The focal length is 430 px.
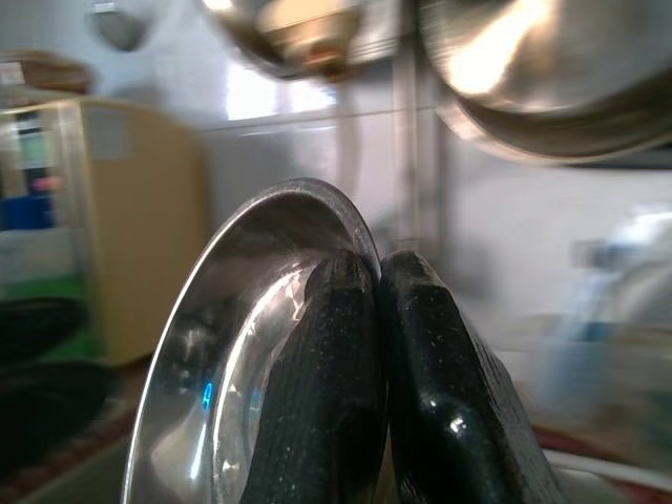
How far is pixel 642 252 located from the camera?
0.277 meters

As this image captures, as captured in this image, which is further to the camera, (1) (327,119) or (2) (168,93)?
(2) (168,93)

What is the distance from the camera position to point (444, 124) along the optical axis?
1.308ft

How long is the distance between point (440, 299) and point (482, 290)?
35.9cm

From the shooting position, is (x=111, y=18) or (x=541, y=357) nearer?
(x=541, y=357)

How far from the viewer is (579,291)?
36.6 centimetres

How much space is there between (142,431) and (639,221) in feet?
1.037

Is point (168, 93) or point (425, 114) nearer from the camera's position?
point (425, 114)

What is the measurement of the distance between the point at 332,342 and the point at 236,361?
146 millimetres

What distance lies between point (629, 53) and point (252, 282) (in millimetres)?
271

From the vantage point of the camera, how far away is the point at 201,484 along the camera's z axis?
0.176 m

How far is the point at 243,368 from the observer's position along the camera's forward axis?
0.639 feet

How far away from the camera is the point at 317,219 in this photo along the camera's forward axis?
0.494 ft

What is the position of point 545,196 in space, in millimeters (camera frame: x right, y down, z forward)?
(187, -44, 369)

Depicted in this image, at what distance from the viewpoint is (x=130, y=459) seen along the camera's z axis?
0.173 m

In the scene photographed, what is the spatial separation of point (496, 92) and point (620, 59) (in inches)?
3.11

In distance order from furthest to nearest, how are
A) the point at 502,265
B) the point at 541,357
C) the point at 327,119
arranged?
1. the point at 327,119
2. the point at 502,265
3. the point at 541,357

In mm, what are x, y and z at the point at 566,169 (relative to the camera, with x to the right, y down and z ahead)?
(199, -66, 358)

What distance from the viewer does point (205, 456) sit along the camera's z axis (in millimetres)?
182

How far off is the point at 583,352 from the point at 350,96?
1.051 ft

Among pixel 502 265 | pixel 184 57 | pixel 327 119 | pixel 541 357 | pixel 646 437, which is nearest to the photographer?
pixel 646 437

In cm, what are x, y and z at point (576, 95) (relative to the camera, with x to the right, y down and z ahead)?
(16.6, -10.3, 28.4)

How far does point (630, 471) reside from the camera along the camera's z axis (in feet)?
0.913
